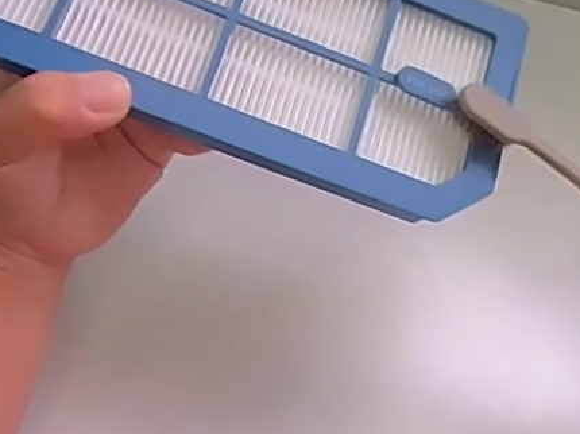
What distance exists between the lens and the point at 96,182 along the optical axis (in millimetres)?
273

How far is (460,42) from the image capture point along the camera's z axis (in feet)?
0.894

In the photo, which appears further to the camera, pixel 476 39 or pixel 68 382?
pixel 68 382

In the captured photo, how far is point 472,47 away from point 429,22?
0.060 feet

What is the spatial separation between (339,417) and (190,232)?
0.114 metres

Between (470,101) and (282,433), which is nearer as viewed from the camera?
(470,101)

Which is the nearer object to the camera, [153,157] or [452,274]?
[153,157]

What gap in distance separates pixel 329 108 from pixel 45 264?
0.121m

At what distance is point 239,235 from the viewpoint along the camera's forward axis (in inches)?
15.34

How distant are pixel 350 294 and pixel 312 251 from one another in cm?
2.9

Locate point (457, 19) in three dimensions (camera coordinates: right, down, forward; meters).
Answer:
(0.061, -0.072, 0.273)

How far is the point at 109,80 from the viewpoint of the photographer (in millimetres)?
225

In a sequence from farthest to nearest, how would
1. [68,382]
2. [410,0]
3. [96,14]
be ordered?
1. [68,382]
2. [410,0]
3. [96,14]

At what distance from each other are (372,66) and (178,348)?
18.1 cm

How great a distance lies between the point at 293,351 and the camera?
37.7cm

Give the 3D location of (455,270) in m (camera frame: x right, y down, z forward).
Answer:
(0.081, 0.026, 0.377)

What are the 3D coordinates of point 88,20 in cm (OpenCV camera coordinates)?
(-6.6, -6.5, 24.2)

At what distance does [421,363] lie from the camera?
367 mm

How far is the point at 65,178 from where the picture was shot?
0.263m

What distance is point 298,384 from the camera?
0.371 meters

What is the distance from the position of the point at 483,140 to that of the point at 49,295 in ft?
0.557

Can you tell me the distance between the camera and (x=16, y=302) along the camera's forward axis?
0.278m

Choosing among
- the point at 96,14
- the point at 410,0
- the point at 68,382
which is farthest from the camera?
the point at 68,382
